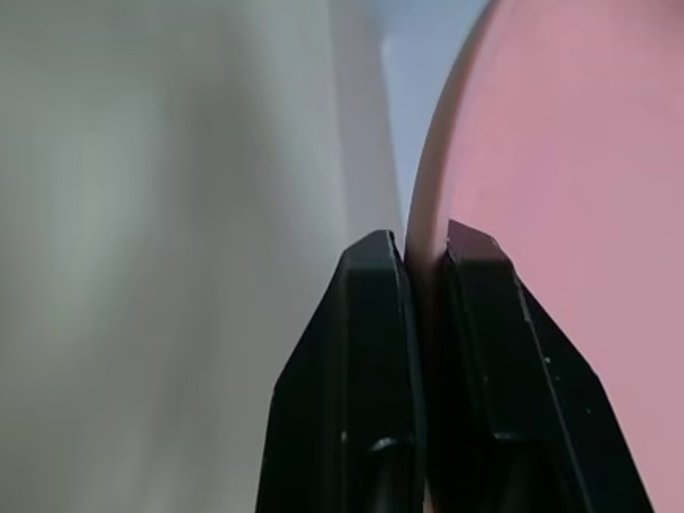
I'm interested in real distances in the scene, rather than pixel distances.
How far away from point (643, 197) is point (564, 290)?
0.128ft

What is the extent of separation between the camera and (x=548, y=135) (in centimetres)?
13.2

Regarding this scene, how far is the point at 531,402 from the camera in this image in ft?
0.21

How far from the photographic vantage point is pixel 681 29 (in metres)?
0.16

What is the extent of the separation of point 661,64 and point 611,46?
0.02 m

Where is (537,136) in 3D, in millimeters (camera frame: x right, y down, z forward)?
(41, -25, 130)

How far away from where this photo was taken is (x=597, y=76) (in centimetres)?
14.1

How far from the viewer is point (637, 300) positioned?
148 millimetres

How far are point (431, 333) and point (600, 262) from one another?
81 mm

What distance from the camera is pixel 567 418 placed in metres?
0.06

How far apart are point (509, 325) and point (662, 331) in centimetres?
10.2

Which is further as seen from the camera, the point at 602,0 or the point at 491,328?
the point at 602,0

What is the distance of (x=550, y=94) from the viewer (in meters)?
0.13

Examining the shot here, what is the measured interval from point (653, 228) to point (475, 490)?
0.376 feet

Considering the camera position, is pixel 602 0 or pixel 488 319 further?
pixel 602 0

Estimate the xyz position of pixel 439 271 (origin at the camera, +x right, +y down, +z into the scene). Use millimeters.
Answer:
(12, 2, 79)

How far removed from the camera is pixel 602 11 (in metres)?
0.14

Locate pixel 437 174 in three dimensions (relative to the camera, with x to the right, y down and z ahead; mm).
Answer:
(13, -11, 84)

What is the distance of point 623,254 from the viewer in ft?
0.48

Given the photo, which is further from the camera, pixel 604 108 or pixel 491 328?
pixel 604 108
